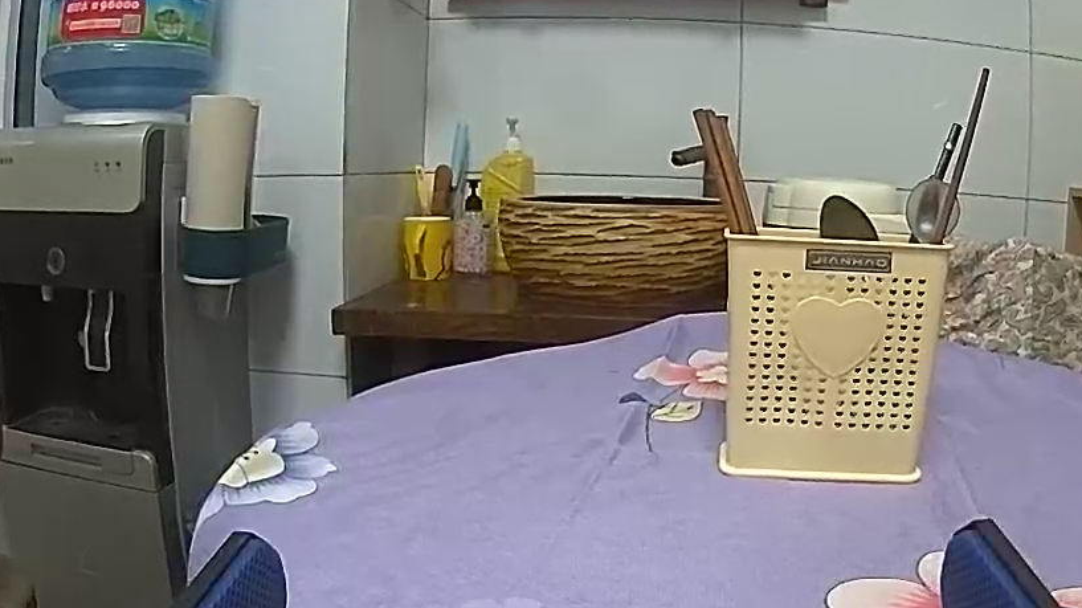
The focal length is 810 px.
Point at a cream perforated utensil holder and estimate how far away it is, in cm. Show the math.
Pixel: (828, 323)
Edge pixels: (730, 351), (931, 365)
Span in pixels = √((931 - 730)² + (365 - 351)²) = 201 px
Physical span ≈ 12.9 cm
Distance from the camera = focal length · physical span / span in pixels = 810 · 12.9 / 201 = 52.0 cm
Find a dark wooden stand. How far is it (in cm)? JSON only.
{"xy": [401, 329], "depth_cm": 108.4}
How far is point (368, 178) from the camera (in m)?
1.225
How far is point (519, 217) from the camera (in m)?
1.147
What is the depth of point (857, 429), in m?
0.497
